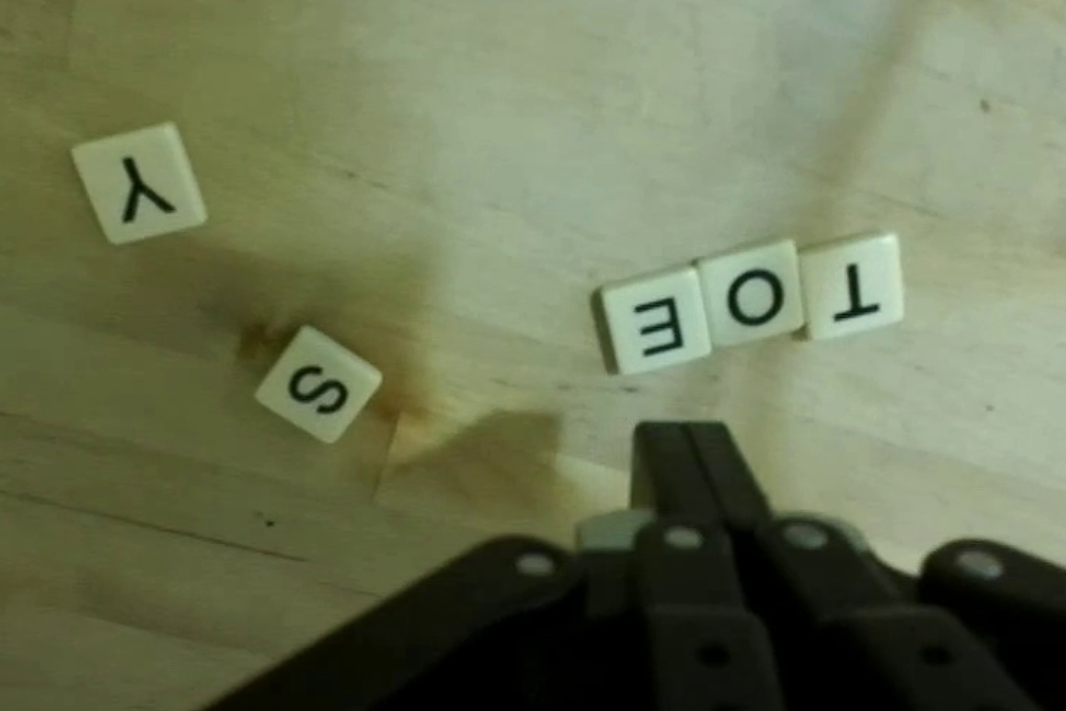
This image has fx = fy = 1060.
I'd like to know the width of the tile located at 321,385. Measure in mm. 19 mm
